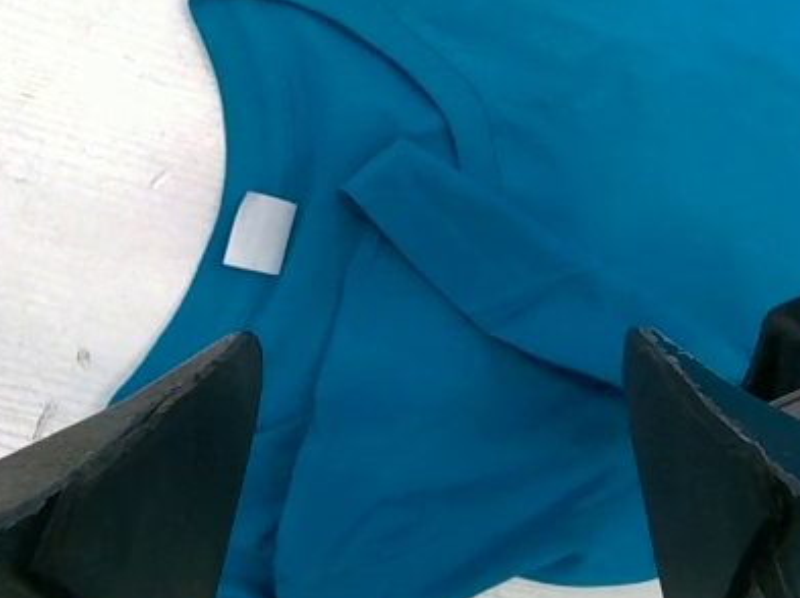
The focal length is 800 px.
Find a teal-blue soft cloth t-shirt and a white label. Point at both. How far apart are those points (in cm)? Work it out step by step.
Teal-blue soft cloth t-shirt: at (536, 23), depth ≈ 31.3 cm
White label: at (263, 224), depth ≈ 27.1 cm
Offset across the image ≈ 12.4 cm
Depth offset = 31.3 - 27.1 = 4.2 cm
Total distance = √(offset across the image² + depth offset²) = √(12.4² + 4.2²) = 13.1 cm
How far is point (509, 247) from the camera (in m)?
0.300
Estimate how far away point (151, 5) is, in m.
0.268
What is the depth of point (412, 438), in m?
0.282
